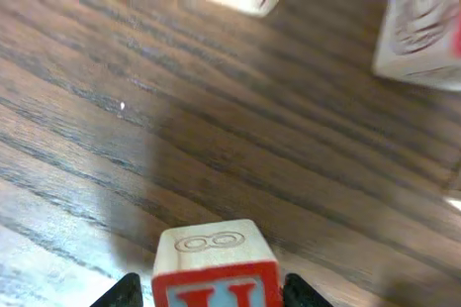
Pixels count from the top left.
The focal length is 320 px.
Lateral shift needed to align the end effector with the cube at <218, 300>?
Answer:
For the cube at <218, 300>: 0.3 centimeters right.
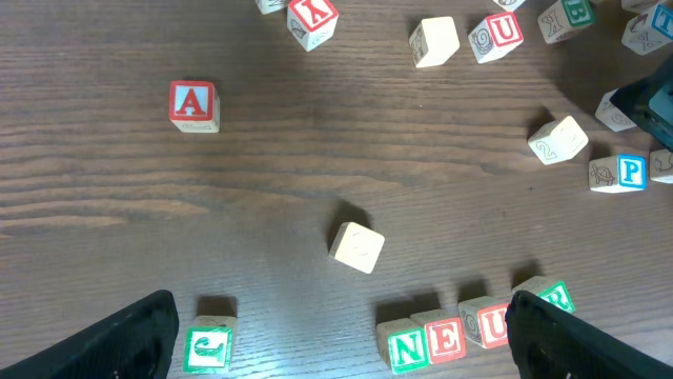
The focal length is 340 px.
Lateral shift needed to align the end effector with the plain-faced cube at <433, 41>?
Answer:
For the plain-faced cube at <433, 41>: 8.1 centimeters right.
